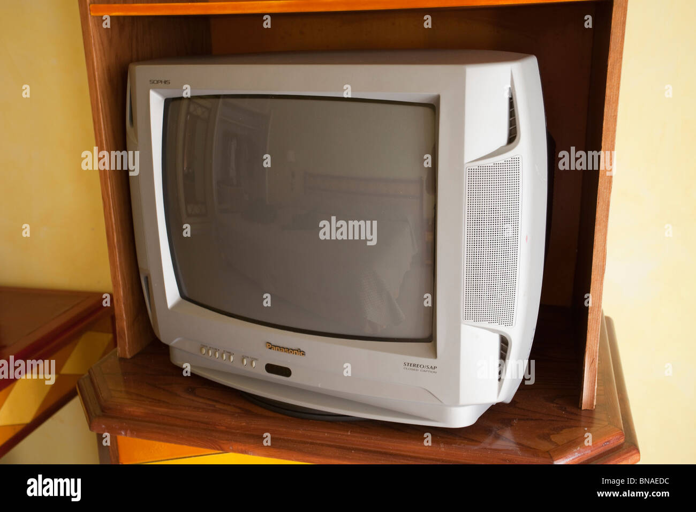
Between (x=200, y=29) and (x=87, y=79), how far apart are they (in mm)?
336

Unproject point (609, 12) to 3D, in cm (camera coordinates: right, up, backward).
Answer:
(39, 37, -88)

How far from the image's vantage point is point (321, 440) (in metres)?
0.97

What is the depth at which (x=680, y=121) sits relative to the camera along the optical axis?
4.13 feet

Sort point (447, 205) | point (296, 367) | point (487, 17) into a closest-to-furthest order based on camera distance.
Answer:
point (447, 205), point (296, 367), point (487, 17)

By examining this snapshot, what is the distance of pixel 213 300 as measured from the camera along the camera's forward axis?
1.09m

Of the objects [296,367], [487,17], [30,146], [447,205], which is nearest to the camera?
[447,205]

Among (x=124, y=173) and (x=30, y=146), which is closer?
(x=124, y=173)

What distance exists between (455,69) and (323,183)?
265 mm

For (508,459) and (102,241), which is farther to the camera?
(102,241)

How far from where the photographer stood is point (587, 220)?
113cm

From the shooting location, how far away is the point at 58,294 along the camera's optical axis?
1.60 meters

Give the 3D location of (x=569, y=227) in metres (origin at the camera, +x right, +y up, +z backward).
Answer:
(0.52, 0.07, -1.37)

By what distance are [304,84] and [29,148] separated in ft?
3.34

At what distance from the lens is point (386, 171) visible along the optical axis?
88 cm

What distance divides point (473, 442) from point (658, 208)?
749 millimetres

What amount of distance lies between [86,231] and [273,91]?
36.4 inches

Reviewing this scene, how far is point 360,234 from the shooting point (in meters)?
0.92

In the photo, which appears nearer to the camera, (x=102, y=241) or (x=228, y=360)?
(x=228, y=360)

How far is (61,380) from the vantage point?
4.85ft

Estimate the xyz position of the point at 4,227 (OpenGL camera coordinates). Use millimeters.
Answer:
(-958, 78, -1613)

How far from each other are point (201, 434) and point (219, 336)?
175 mm

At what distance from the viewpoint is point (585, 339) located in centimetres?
97
